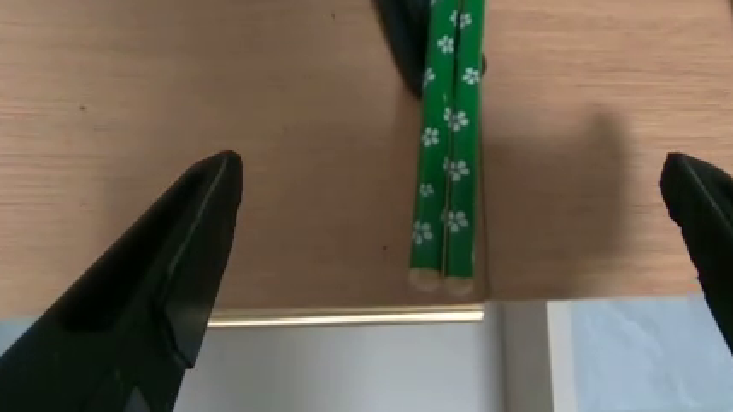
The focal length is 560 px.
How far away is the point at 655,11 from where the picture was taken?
0.189 meters

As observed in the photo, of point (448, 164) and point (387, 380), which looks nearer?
point (448, 164)

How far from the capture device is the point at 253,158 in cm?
17.7

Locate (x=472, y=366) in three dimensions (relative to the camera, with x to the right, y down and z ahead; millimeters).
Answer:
(107, 160, 558)

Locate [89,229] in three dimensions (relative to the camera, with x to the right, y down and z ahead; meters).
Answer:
(-0.080, 0.007, 0.171)

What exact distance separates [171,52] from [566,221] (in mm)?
138

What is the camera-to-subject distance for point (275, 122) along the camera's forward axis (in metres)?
0.179

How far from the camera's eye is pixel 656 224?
0.580 ft

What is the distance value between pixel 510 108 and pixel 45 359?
0.480ft

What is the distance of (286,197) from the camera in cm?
17.5

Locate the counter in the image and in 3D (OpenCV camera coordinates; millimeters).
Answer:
(127, 130), at (-73, -23, 177)

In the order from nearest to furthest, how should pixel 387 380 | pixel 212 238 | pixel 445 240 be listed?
pixel 212 238 → pixel 445 240 → pixel 387 380

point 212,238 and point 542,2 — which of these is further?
point 542,2

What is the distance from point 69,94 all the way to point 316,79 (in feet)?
0.249

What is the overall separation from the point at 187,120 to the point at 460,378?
0.452 metres

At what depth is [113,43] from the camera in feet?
0.598

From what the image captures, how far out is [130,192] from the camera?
17.3cm

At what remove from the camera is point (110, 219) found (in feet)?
0.563
